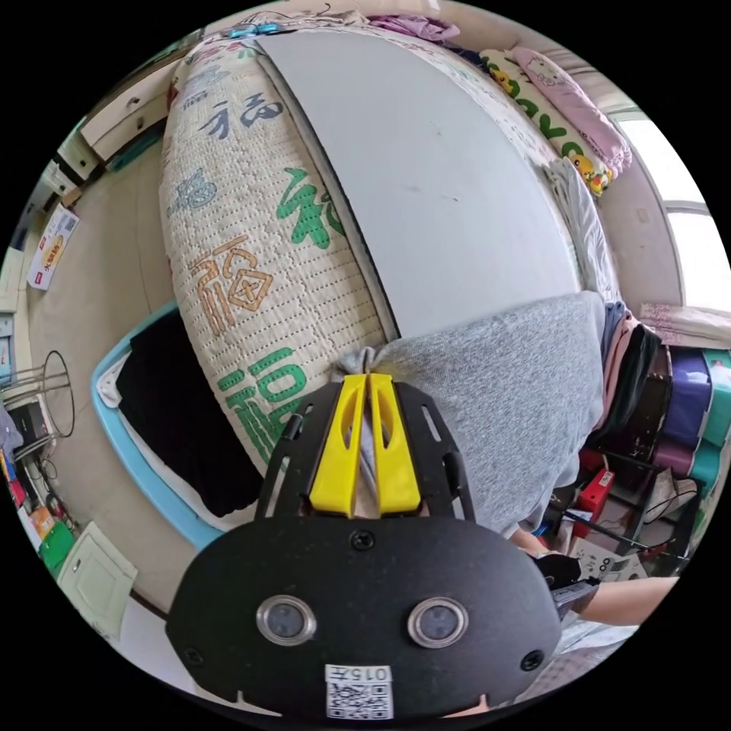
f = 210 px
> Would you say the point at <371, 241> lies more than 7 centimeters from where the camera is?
Yes
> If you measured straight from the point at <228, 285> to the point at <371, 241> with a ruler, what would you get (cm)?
11.3 centimeters
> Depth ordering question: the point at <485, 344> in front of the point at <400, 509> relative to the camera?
No
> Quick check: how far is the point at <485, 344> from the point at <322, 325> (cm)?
14.9 centimeters
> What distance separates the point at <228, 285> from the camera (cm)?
13.0 centimeters
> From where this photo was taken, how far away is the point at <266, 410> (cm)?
14.6 centimeters
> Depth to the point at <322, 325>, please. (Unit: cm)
15.1 centimeters
